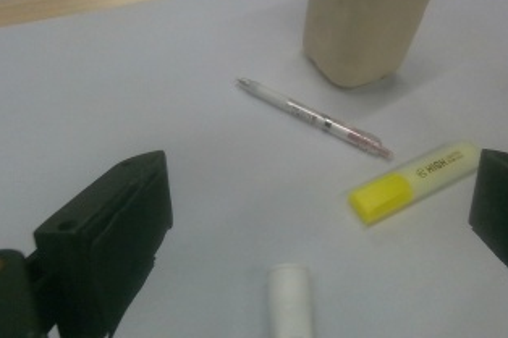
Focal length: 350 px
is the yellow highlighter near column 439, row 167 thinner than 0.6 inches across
no

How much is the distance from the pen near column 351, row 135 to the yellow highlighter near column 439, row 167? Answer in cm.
7.0 centimeters

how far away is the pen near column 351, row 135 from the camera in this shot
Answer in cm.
28.4 centimeters

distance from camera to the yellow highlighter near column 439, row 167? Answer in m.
0.264 meters

